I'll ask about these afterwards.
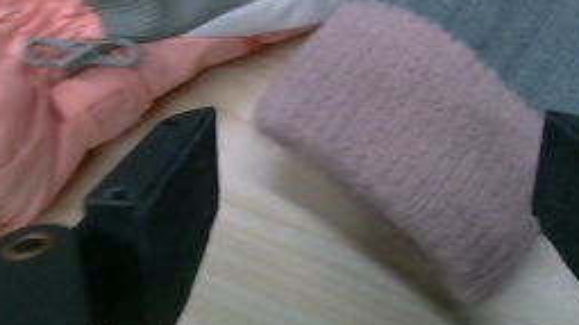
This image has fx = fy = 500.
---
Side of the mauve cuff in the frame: right.
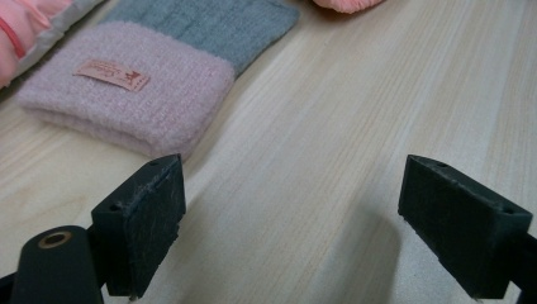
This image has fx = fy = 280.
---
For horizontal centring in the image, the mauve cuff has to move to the right.
